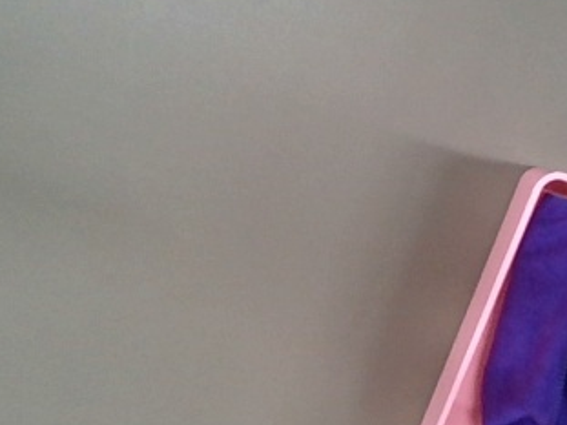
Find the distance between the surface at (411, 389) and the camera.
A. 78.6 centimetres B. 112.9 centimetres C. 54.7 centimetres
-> C
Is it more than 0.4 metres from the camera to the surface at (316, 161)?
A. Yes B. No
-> A
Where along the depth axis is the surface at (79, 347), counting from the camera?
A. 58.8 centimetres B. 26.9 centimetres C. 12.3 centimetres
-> A
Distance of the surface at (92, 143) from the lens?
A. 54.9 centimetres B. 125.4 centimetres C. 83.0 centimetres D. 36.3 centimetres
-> A
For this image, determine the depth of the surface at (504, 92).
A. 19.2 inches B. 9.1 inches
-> A
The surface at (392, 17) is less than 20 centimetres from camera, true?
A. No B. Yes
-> A
